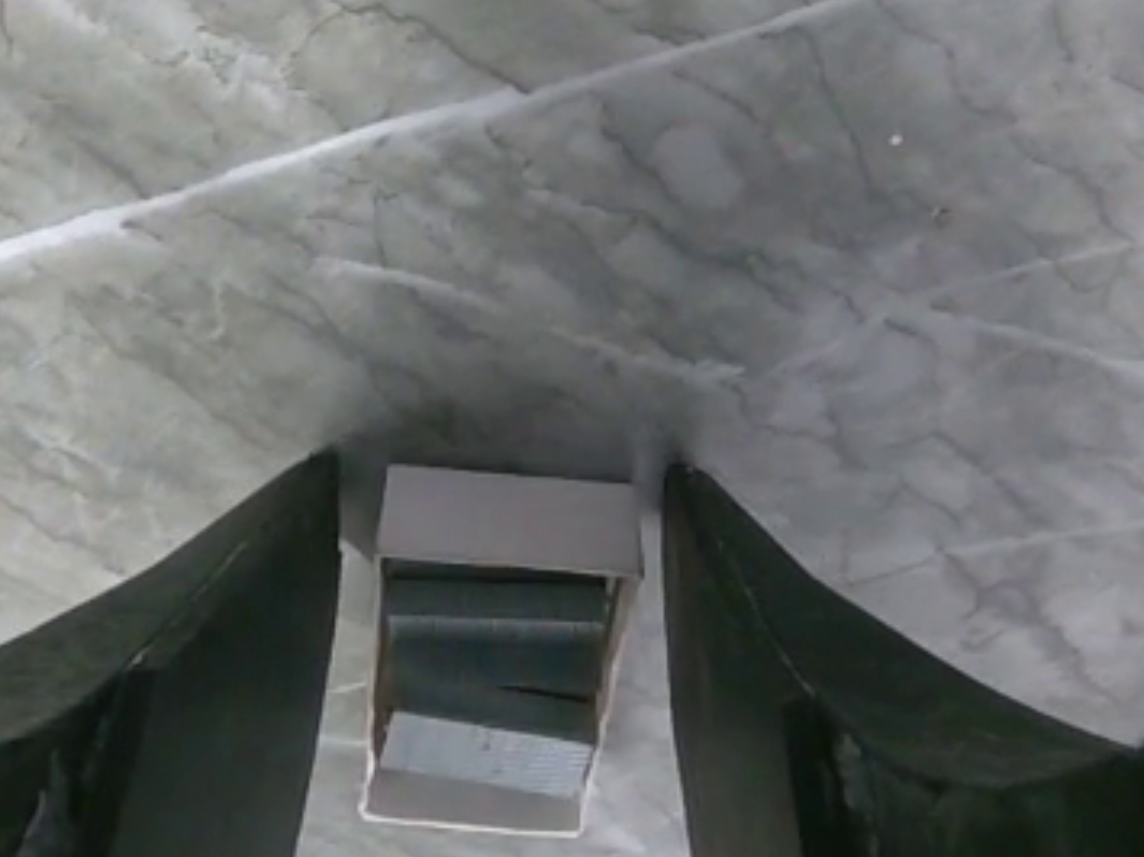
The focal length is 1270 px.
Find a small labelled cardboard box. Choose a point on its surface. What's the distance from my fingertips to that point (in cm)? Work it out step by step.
Where the fingertips would meet: at (493, 499), depth ~ 14.9 cm
Small labelled cardboard box: at (504, 575), depth ~ 14.7 cm
Forward = object depth - fingertip depth = 14.7 - 14.9 = -0.2 cm
Right of the fingertips ~ 0.1 cm
Down from the fingertips ~ 0.8 cm
Distance = sqrt(forward**2 + right**2 + down**2) = sqrt((-0.2)**2 + 0.1**2 + 0.8**2) = 0.8 cm
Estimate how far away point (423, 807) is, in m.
0.17
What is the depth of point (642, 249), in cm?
13.1
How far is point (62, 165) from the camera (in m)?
0.13
